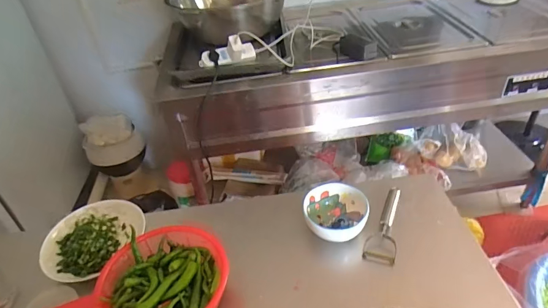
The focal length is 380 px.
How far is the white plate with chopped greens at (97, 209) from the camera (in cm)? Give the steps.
Edge pixels: (48, 277), (129, 201)
Real size ≈ 21.0 cm
Size in the image = √((129 - 48)² + (277 - 201)²) = 111 px
Depth = focal length × real size / size in the image = 380 × 21.0 / 111 = 71.9 cm
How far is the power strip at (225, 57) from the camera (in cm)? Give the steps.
Edge pixels: (199, 61), (254, 50)
Real size ≈ 17.8 cm
Size in the image = √((254 - 199)² + (61 - 50)²) = 56 px
Depth = focal length × real size / size in the image = 380 × 17.8 / 56 = 120.8 cm
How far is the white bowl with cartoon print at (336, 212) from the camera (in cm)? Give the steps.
Edge pixels: (302, 212), (369, 212)
Real size ≈ 12.1 cm
Size in the image = 369 - 302 = 67 px
Depth = focal length × real size / size in the image = 380 × 12.1 / 67 = 68.6 cm
